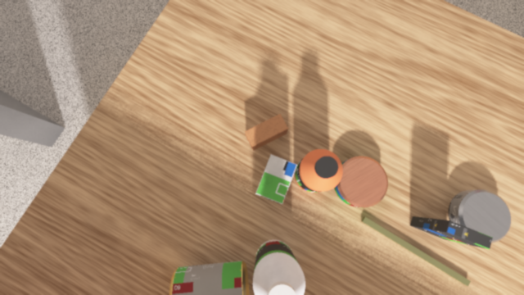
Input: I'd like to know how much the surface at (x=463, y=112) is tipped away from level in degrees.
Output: About 0°
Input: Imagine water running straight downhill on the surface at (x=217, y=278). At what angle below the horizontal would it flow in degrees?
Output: About 38°
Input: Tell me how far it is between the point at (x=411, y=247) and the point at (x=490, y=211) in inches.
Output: About 5.4 in
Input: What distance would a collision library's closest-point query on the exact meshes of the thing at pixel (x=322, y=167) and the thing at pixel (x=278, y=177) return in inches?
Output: About 0.3 in
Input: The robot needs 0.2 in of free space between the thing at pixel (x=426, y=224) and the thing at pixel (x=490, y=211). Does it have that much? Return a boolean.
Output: True
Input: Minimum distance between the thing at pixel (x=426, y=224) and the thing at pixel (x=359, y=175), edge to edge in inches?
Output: About 2.6 in
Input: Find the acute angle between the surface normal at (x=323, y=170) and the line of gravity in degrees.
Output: About 1°
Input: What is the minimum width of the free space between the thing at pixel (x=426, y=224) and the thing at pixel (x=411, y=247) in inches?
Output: About 1.1 in
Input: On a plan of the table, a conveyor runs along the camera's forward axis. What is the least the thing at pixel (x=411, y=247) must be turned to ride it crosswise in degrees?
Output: About 32°
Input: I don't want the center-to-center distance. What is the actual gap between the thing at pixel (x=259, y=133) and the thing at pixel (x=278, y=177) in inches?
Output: About 1.3 in
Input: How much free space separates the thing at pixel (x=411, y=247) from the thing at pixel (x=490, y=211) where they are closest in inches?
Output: About 2.3 in
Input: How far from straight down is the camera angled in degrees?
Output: About 10°
